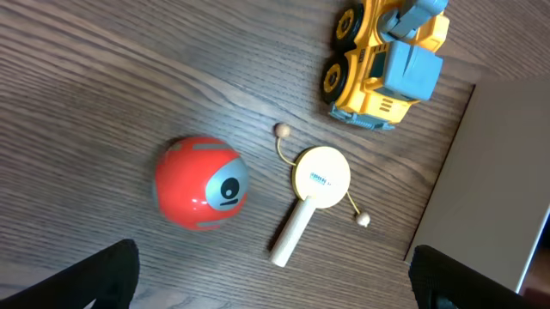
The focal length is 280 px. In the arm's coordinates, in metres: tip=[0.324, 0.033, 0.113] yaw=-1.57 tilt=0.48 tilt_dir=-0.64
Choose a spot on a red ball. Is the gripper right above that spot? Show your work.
Red ball: at (201, 175)
Spot straight below the gripper: (238, 202)
Gap right in the picture ≈ -0.020 m
Gap up in the picture ≈ 0.017 m
Picture right, in the arm's axes = (cos(yaw), sin(yaw)) = (cos(-1.57), sin(-1.57)) = (0.001, -1.000)
Picture up, in the arm's axes = (-sin(yaw), cos(yaw)) = (1.000, 0.001)
Move = gap right * picture right + gap up * picture up = -0.020 * (0.001, -1.000) + 0.017 * (1.000, 0.001) = (0.017, 0.020) m
New position = tip + move = (0.324, 0.033) + (0.017, 0.020) = (0.341, 0.053) m
Length of the move = sqrt(0.017^2 + 0.020^2) = 0.026 m
Lined up (within 0.02 m)? 0.026 >= 0.02, so no
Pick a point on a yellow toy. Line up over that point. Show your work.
Yellow toy: at (381, 74)
Spot straight below the gripper: (238, 202)
Gap right in the picture ≈ 0.089 m
Gap up in the picture ≈ 0.079 m
Picture right, in the arm's axes = (cos(yaw), sin(yaw)) = (cos(-1.57), sin(-1.57)) = (0.001, -1.000)
Picture up, in the arm's axes = (-sin(yaw), cos(yaw)) = (1.000, 0.001)
Move = gap right * picture right + gap up * picture up = 0.089 * (0.001, -1.000) + 0.079 * (1.000, 0.001) = (0.079, -0.089) m
New position = tip + move = (0.324, 0.033) + (0.079, -0.089) = (0.403, -0.056) m
Length of the move = sqrt(0.079^2 + (-0.089)^2) = 0.119 m
Lined up before moving (within 0.02 m)? 0.119 >= 0.02, so no
